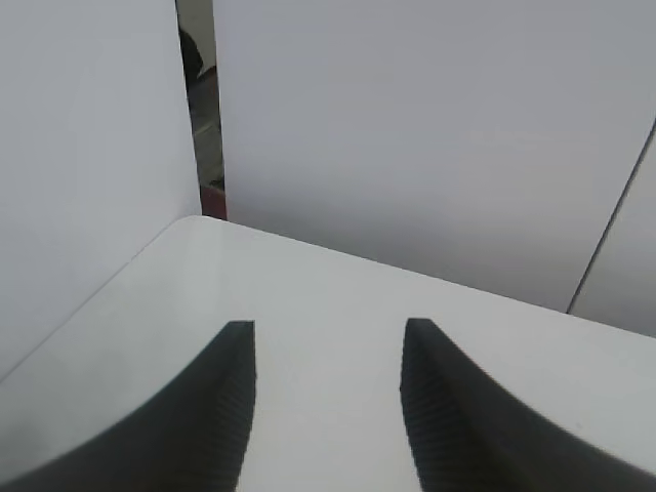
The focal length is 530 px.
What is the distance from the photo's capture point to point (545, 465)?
2.57 inches

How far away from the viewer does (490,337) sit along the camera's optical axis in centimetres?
44.4

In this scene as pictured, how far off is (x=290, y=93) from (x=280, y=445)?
1.079 ft

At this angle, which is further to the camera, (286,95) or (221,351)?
(286,95)

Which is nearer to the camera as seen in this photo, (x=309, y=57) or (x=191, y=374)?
(x=191, y=374)

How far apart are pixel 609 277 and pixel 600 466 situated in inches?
20.99

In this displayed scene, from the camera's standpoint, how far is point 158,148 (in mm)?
486

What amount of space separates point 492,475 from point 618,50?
44.7 cm

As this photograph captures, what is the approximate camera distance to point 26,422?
35.1 cm

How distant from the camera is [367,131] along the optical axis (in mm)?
524

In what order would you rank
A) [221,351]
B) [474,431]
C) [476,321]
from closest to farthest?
[474,431] < [221,351] < [476,321]

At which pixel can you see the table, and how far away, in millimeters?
(338, 297), 466 millimeters

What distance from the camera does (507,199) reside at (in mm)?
521

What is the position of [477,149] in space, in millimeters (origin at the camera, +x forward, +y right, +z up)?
(501, 135, 79)

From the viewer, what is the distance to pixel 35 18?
0.330m

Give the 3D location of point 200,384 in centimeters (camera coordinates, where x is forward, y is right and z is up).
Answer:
(8.9, -2.2, -2.6)

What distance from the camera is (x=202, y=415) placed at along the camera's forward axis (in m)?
0.080

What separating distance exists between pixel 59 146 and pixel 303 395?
24.5cm
